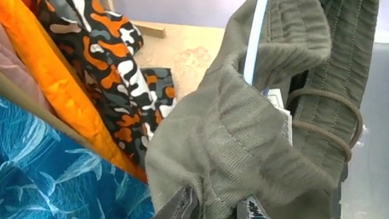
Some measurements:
The approach-axis offset between the TCP and the shorts at x=253, y=130 is 1.1 cm.
Relative to the end effector, the shorts at x=253, y=130 falls on the right.
